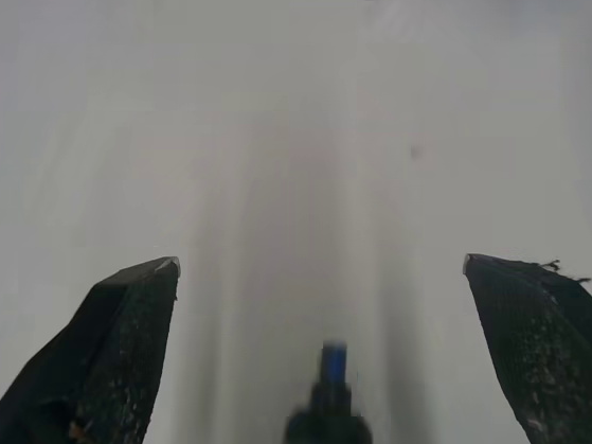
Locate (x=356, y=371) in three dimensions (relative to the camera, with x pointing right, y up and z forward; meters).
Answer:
(0.026, -0.065, 0.178)

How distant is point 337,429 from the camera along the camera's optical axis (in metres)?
0.151

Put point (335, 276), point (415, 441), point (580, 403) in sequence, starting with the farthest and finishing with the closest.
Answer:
point (335, 276)
point (415, 441)
point (580, 403)

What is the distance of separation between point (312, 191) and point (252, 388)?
104 millimetres

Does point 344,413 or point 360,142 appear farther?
point 360,142

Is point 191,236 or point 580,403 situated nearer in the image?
point 580,403

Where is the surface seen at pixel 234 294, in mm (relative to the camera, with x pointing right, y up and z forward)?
(-30, -36, 206)

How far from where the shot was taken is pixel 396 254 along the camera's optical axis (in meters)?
0.202

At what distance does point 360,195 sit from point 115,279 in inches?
6.22

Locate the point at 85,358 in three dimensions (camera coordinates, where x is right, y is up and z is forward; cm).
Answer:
(-3.1, -2.0, 5.9)

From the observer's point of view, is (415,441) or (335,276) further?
(335,276)

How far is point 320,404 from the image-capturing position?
166 mm

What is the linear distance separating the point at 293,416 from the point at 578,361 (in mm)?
121

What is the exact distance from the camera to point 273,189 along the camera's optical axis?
23.0 cm

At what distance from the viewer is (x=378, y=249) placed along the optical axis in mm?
205

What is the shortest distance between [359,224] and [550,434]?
0.482 ft

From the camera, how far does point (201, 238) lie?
22.3 cm

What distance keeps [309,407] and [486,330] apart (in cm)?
9.7

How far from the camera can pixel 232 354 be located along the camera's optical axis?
190mm

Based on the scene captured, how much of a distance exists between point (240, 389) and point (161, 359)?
0.341ft

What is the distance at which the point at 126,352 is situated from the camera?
0.225 feet

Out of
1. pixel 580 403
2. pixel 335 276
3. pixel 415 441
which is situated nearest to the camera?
pixel 580 403

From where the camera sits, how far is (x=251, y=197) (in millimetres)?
230
